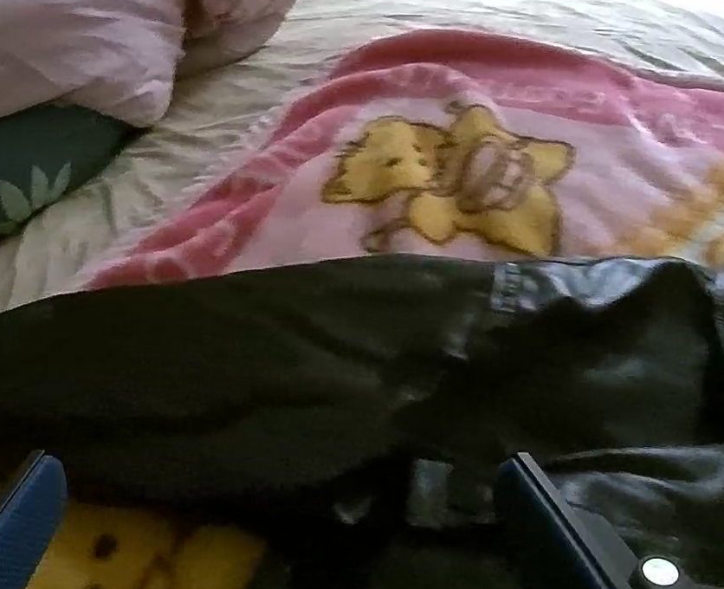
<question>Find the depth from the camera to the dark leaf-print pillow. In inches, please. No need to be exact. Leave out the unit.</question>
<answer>17</answer>
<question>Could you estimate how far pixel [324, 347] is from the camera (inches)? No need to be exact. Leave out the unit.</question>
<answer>10</answer>
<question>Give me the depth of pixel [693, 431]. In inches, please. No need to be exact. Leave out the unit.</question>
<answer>8</answer>
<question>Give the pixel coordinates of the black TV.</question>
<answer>no black TV visible</answer>
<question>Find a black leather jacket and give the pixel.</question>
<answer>[587, 398]</answer>
